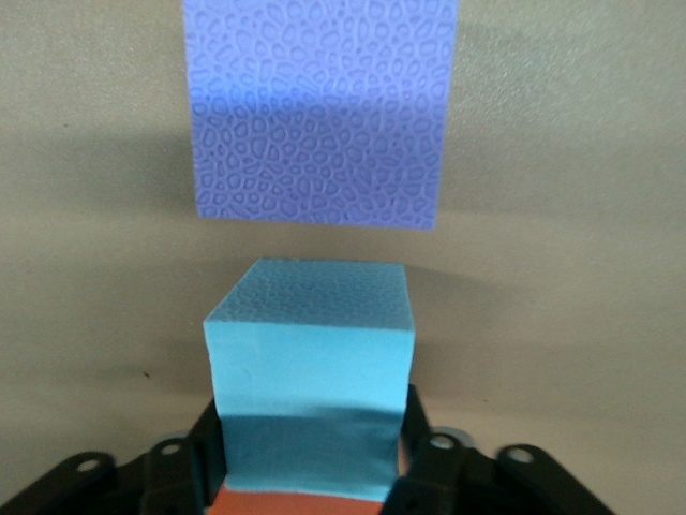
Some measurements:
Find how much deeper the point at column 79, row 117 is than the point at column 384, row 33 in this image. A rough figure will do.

From the camera, the point at column 79, row 117 is more distant than the point at column 384, row 33 by 0.07 meters.

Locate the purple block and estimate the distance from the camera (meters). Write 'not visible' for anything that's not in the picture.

column 321, row 108, 0.09 meters

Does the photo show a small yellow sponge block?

no

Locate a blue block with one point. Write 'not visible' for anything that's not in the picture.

column 311, row 343

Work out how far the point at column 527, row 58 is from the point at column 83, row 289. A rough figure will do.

The direct distance between the point at column 527, row 58 and the point at column 83, row 289 works out to 0.20 meters.

